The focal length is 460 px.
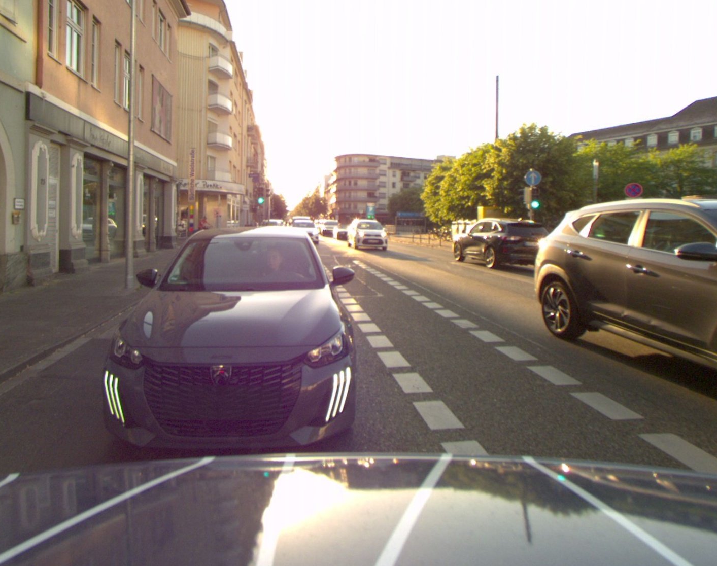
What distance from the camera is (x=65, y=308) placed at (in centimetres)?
740

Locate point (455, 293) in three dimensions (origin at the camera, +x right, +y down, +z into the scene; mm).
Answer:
(1949, 175, 10252)

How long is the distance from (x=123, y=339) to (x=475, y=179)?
3281 centimetres

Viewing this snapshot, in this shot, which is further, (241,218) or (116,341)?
(241,218)

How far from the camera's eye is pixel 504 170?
28383mm

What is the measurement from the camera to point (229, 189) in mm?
34973

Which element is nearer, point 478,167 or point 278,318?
point 278,318

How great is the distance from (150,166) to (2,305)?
9.73 m

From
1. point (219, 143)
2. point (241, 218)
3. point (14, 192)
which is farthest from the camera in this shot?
point (241, 218)

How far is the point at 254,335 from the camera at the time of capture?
3.03m

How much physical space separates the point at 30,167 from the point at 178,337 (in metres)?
7.69

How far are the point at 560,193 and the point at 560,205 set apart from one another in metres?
1.03

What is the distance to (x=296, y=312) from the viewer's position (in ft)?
11.8

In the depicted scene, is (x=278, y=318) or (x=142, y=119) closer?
(x=278, y=318)

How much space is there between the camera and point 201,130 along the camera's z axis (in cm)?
3461

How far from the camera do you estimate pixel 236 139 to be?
145 feet

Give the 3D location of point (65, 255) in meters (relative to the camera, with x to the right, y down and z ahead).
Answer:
(-6.83, -0.59, 9.89)

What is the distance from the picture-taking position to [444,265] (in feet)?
54.9

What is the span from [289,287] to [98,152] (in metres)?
9.77

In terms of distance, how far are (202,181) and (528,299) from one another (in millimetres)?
28765

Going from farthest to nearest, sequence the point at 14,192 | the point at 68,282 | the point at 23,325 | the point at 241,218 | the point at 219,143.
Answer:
the point at 241,218 > the point at 219,143 > the point at 68,282 > the point at 14,192 > the point at 23,325

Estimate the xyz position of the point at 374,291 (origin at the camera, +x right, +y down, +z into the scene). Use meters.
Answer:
(0.28, 0.16, 10.55)

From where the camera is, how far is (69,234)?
9880 millimetres
